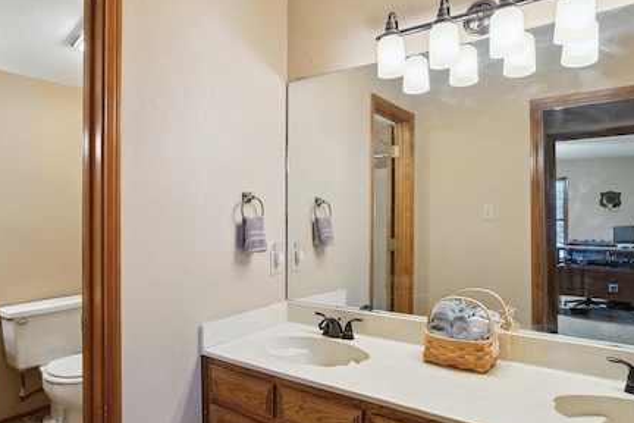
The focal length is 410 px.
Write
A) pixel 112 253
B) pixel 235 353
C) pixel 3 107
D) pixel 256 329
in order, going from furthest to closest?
pixel 3 107 → pixel 256 329 → pixel 235 353 → pixel 112 253

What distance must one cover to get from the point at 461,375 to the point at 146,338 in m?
1.10

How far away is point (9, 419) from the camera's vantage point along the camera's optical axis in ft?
8.52

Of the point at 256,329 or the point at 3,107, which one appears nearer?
the point at 256,329

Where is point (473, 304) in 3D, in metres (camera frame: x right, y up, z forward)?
(0.57, -0.34, 1.57)

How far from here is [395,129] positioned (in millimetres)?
1883

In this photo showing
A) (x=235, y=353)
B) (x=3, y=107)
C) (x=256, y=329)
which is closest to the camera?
(x=235, y=353)

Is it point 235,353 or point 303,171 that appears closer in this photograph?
point 235,353

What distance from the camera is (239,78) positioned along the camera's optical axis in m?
1.85

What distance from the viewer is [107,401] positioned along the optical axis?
52.9 inches

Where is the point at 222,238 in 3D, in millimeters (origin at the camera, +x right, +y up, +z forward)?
(-412, -118, 1759)

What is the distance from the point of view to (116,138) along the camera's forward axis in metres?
1.35

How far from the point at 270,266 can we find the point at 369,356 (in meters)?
0.65

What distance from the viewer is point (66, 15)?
210cm

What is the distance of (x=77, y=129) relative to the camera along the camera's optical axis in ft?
9.71

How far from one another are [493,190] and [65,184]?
2.82 metres

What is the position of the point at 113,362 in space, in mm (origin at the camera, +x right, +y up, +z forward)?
(-688, -508, 1350)

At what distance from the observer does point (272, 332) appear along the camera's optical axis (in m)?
1.91

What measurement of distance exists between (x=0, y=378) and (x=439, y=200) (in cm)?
291

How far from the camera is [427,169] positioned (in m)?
1.80

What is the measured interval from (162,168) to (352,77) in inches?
38.5

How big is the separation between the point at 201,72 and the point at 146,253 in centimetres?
76

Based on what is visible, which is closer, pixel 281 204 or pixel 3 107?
pixel 281 204
